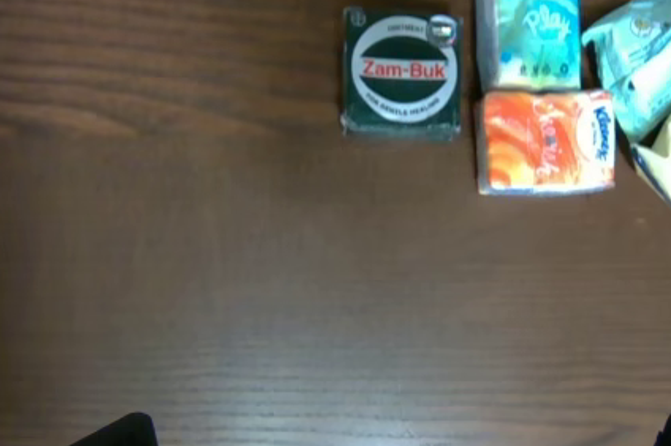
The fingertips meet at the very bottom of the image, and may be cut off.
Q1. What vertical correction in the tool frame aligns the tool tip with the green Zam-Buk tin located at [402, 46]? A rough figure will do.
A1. up by 6 centimeters

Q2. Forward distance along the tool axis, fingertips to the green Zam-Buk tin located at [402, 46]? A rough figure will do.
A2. roughly 22 centimeters

